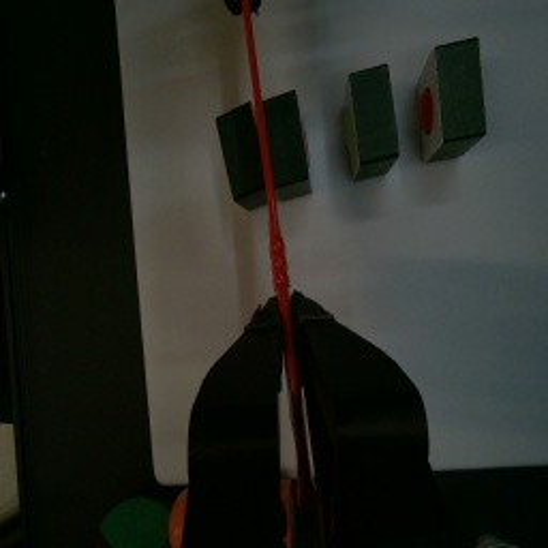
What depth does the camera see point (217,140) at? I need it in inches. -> 9in.
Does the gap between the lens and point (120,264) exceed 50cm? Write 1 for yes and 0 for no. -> 0
